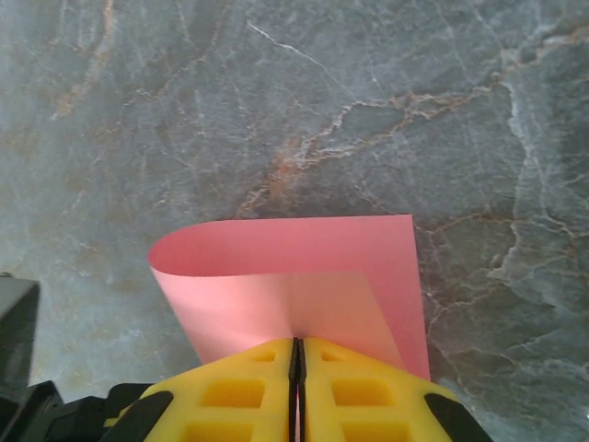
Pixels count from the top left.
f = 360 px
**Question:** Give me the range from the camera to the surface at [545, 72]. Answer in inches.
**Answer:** around 2.5 inches

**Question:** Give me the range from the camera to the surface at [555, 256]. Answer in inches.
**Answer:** around 2.7 inches

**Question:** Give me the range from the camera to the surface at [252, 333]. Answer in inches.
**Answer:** around 3.9 inches

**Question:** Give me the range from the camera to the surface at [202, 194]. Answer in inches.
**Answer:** around 5.3 inches

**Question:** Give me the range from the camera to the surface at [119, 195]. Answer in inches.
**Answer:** around 7.1 inches

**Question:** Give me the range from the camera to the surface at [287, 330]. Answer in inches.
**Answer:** around 3.6 inches

